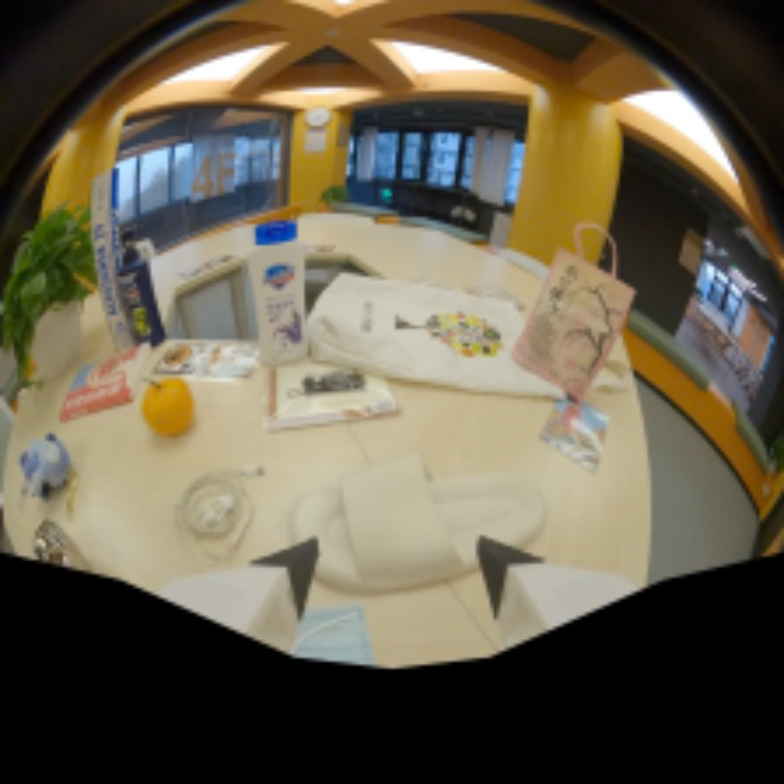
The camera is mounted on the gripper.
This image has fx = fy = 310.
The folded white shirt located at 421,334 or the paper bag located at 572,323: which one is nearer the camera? The paper bag sits closer.
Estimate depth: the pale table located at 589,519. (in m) Estimated at 0.277 m.
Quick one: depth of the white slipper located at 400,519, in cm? Close to 23.1 cm.
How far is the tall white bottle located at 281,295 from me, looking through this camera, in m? That's 0.362 m.
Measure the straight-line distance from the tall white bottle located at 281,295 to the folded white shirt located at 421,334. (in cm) It's about 24.5 cm.
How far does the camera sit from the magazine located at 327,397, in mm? Close to 379 mm.
